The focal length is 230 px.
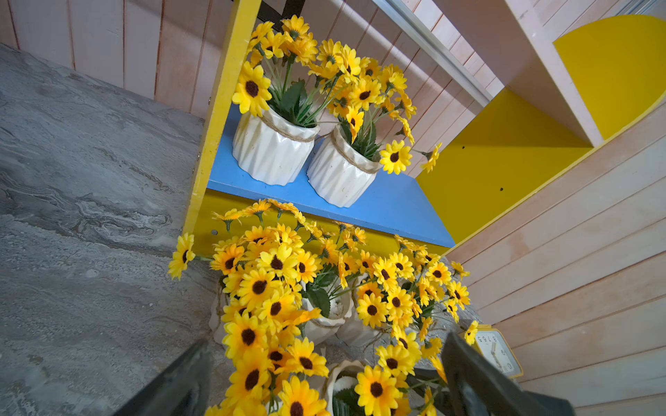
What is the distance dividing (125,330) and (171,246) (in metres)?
0.11

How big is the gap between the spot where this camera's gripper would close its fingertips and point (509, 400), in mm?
59

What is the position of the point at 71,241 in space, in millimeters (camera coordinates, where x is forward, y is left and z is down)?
(271, 298, 31)

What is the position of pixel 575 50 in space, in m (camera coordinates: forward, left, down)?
(0.390, -0.415, -0.256)

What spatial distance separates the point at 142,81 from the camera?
0.46 m

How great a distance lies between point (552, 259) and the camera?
24.37 inches

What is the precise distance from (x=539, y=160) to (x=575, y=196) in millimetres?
350

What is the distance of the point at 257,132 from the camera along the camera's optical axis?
254mm

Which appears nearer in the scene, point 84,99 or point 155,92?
point 84,99

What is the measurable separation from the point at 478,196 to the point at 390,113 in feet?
0.93

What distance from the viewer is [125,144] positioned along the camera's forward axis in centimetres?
38.7

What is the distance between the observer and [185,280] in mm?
310

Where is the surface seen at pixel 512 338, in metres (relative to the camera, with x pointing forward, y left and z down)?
(0.655, -0.523, 0.330)

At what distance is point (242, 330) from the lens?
0.18 metres

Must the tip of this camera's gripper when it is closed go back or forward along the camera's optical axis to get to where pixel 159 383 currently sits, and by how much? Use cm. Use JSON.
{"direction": "back", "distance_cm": 3.0}

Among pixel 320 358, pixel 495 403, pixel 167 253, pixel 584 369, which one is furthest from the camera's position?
pixel 584 369

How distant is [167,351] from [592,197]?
915 millimetres

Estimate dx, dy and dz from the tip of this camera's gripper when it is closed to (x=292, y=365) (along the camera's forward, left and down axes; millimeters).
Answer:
(74, 26, 53)

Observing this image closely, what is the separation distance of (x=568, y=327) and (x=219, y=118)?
85.2cm

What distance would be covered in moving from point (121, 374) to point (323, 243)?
0.24 metres

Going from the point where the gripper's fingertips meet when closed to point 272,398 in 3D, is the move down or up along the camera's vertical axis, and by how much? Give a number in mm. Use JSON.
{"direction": "down", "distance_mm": 63}

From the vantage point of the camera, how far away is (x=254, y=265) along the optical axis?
22.0cm

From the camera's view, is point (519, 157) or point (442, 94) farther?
point (442, 94)

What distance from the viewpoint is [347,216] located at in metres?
0.34

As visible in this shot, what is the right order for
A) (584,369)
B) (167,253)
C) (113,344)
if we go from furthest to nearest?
(584,369), (167,253), (113,344)

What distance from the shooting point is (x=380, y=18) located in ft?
1.59
